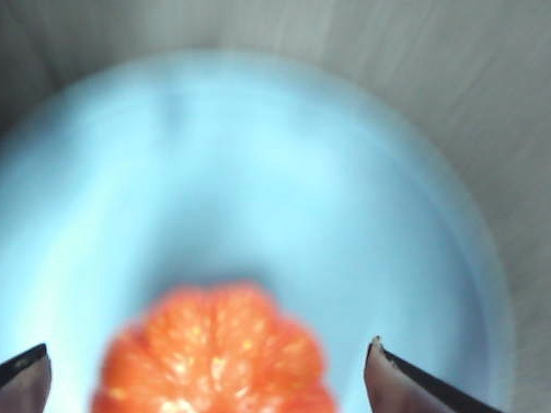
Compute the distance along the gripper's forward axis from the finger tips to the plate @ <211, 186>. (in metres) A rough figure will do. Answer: 0.08 m
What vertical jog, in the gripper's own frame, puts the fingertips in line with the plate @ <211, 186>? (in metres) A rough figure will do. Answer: up by 0.03 m
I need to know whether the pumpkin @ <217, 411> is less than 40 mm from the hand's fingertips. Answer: yes
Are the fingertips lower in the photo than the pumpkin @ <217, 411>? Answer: no
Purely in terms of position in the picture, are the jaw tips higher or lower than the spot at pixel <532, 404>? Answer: higher
